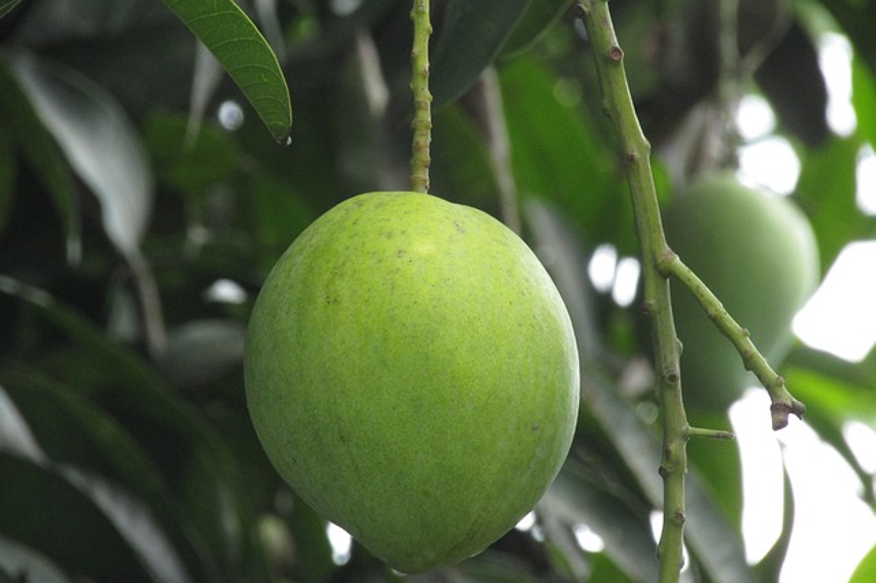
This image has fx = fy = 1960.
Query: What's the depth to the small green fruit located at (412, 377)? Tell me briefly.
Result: About 18.9 inches from the camera.
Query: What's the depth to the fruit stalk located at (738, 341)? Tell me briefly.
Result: About 19.6 inches from the camera.
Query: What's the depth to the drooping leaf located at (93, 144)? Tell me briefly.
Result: About 29.1 inches from the camera.
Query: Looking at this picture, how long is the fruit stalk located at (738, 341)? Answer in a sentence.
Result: It measures roughly 2.1 inches.
